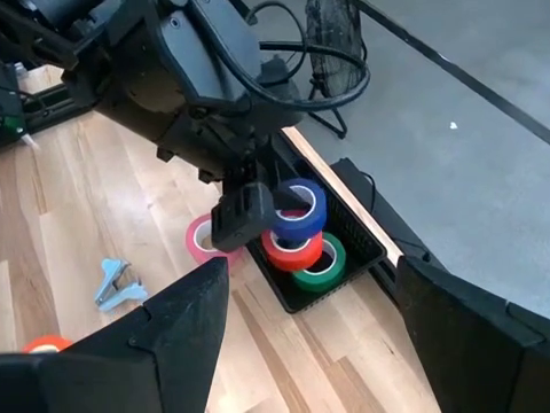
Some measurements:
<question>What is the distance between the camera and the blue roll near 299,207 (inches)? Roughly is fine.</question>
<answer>14</answer>
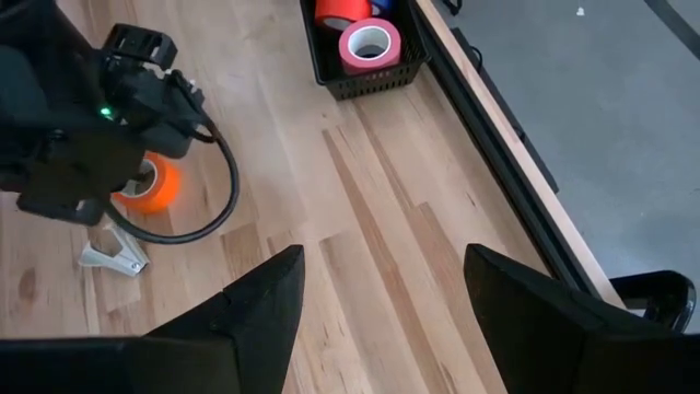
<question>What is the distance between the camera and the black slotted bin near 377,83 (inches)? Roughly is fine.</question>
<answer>14</answer>
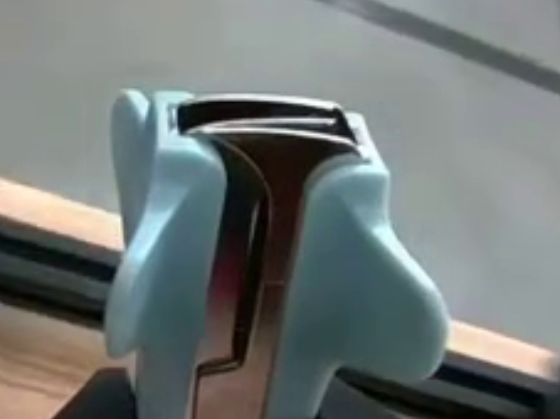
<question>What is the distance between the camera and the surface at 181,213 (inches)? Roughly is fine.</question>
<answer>3</answer>
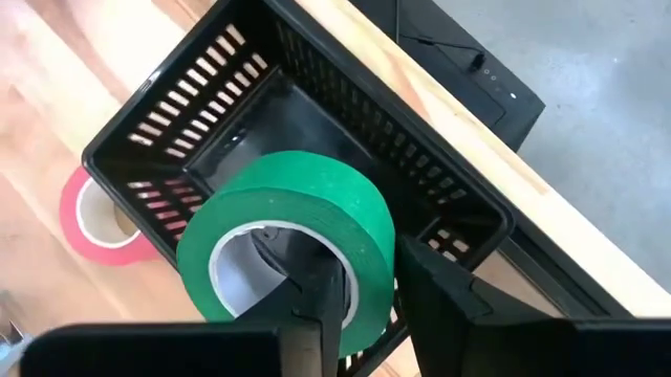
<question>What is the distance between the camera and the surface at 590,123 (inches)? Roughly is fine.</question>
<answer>38</answer>
